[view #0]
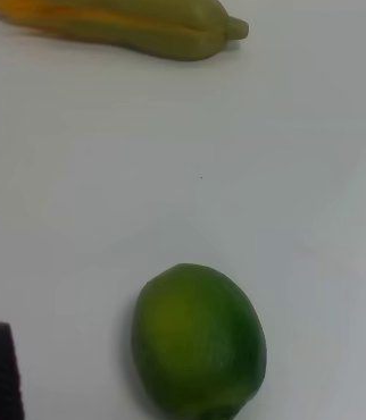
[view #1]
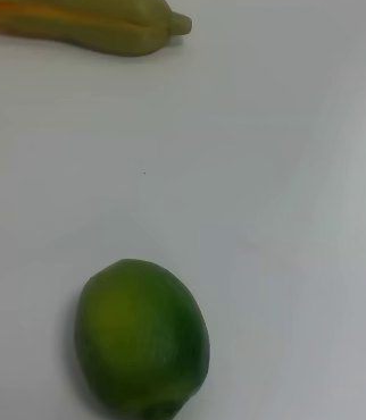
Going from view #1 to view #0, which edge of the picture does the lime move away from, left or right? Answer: left
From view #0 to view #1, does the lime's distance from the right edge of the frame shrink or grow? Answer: grow
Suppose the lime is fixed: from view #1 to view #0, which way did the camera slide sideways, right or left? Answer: left
